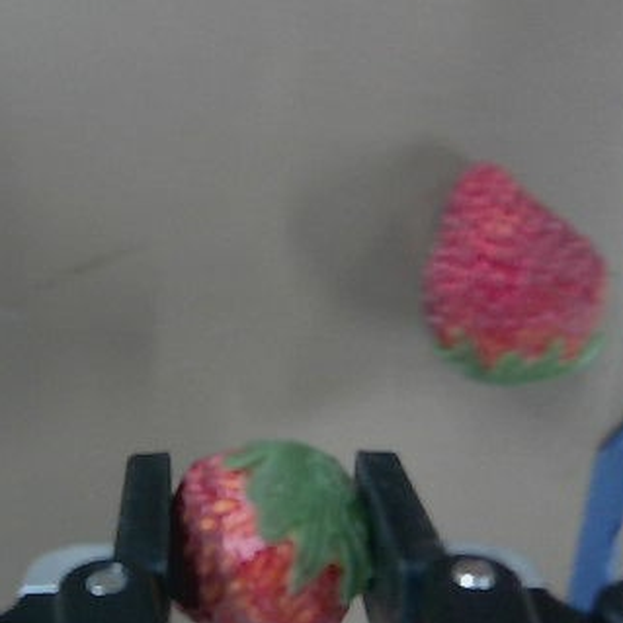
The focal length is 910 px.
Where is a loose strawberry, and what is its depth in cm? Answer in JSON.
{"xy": [512, 276], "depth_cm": 15.2}
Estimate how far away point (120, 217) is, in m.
0.170
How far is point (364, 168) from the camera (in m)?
0.168
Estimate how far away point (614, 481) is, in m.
0.193
